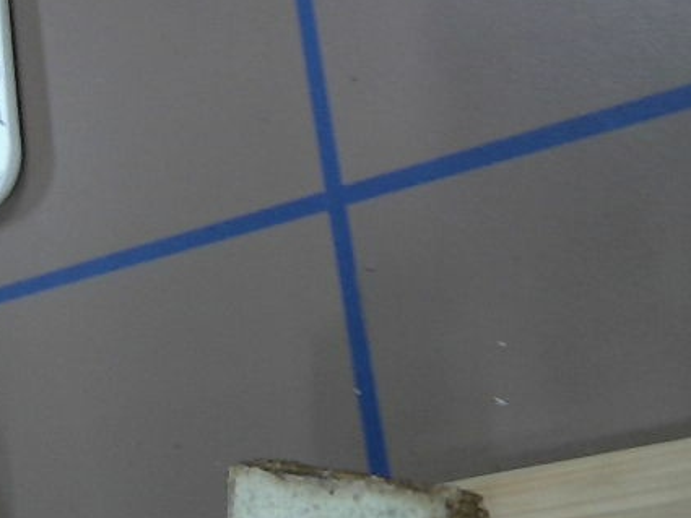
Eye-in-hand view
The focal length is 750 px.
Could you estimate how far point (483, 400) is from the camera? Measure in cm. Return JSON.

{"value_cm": 33.6}

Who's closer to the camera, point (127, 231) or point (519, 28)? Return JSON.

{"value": "point (519, 28)"}

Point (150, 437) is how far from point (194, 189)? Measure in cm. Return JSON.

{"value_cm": 13.5}

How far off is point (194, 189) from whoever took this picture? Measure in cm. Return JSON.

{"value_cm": 40.8}

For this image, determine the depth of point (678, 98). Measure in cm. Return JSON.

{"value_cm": 31.0}

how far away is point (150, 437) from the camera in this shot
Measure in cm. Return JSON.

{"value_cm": 40.7}

